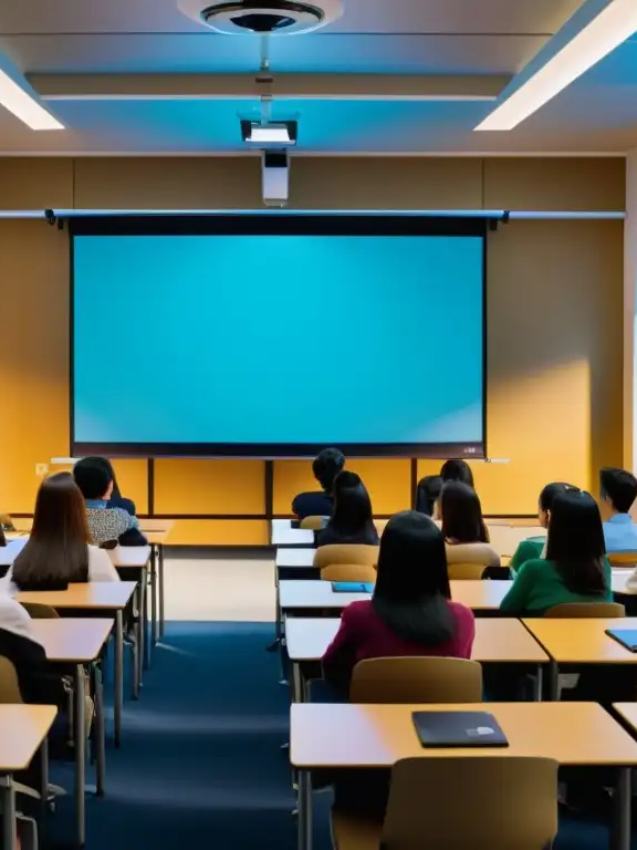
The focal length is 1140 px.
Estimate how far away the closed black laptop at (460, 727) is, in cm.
277.5
